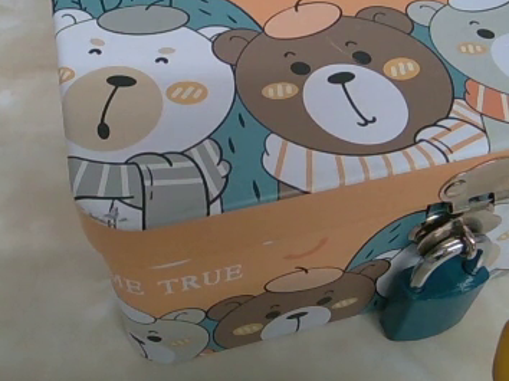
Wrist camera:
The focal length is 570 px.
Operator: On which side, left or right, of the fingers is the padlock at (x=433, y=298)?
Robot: right
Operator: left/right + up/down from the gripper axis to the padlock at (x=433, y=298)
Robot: Right by 0.057 metres; down by 0.030 metres.
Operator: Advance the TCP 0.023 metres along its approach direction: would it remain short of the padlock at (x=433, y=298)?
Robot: Yes.
